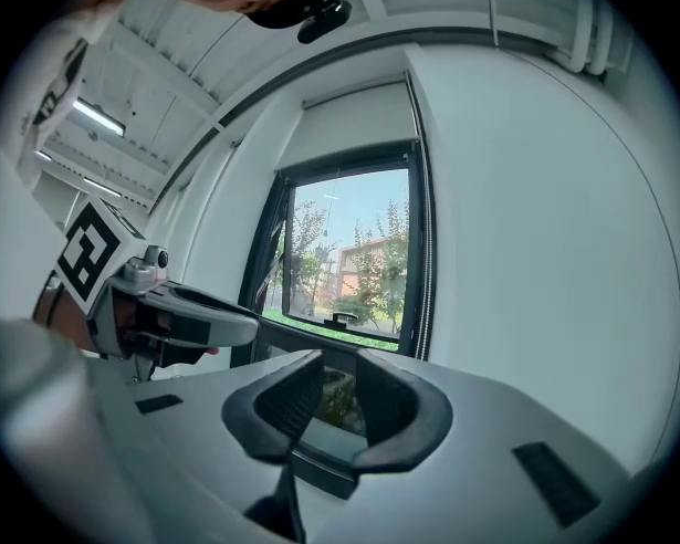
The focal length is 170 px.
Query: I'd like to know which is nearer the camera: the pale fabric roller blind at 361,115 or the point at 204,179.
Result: It looks like the pale fabric roller blind at 361,115 is nearer.
